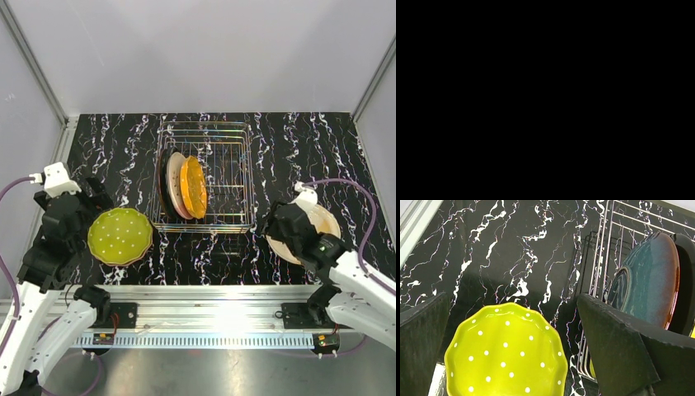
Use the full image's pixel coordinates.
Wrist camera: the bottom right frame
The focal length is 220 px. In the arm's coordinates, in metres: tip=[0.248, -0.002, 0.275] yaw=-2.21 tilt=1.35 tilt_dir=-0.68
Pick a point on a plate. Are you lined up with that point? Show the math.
Plate: pixel (505, 362)
Going straight down, the gripper lands at: (492, 349)
Error right in the picture ≈ 0.022 m
Error up in the picture ≈ -0.020 m
Picture right, in the arm's axes = (cos(yaw), sin(yaw)) = (cos(-2.21), sin(-2.21)) = (-0.597, -0.803)
Picture up, in the arm's axes = (-sin(yaw), cos(yaw)) = (0.803, -0.597)
Move = error right · picture right + error up · picture up = 0.022 · (-0.597, -0.803) + (-0.020) · (0.803, -0.597) = (-0.029, -0.006) m
New position = tip + move = (0.248, -0.002) + (-0.029, -0.006) = (0.219, -0.008) m
Distance to move = √((-0.029)² + (-0.006)²) = 0.030 m
Lined up (within 0.02 m)? 0.030 ≥ 0.02, so no
